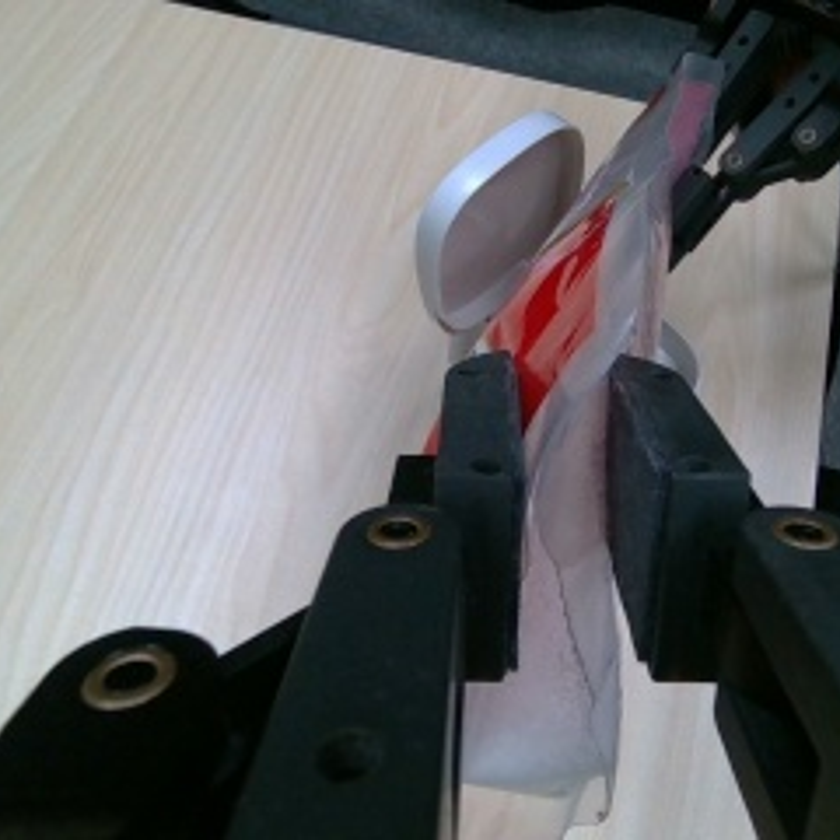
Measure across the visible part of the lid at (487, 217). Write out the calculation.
Actual size ≈ 7.5 cm
Edges: (425, 307), (557, 118)
Size in pixels = √((557 - 425)² + (307 - 118)²) = 231 px
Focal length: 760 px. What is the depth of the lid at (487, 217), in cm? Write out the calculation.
Distance = focal length × actual size / size in pixels = 760 × 7.5 / 231 = 24.7 cm
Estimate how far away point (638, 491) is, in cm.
9.1
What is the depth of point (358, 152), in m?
0.469
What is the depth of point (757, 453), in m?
0.397
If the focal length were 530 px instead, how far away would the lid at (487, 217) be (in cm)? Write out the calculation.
Distance = focal length × actual size / size in pixels = 530 × 7.5 / 231 = 17.2 cm
